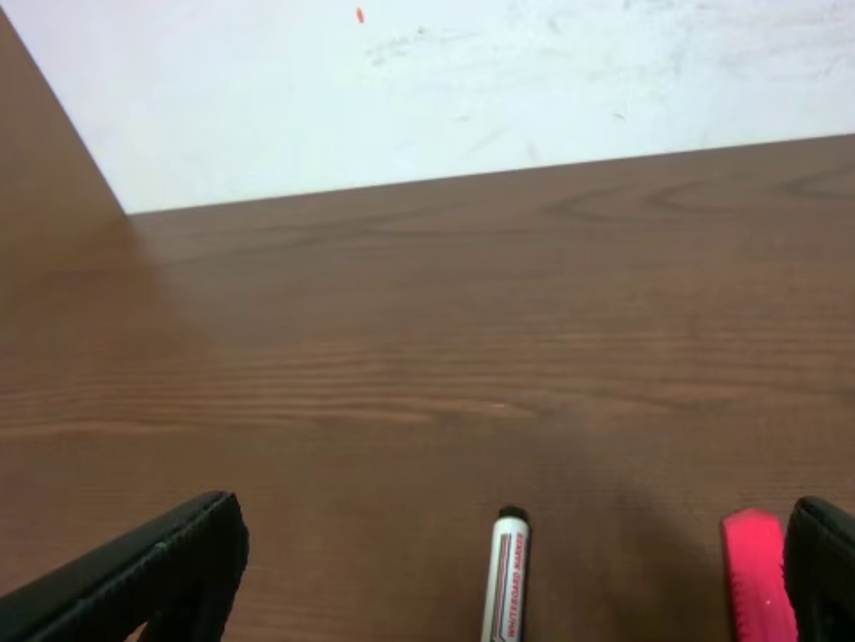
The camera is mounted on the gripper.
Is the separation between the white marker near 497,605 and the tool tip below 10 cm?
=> Nope
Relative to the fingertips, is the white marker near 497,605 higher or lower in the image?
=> Lower
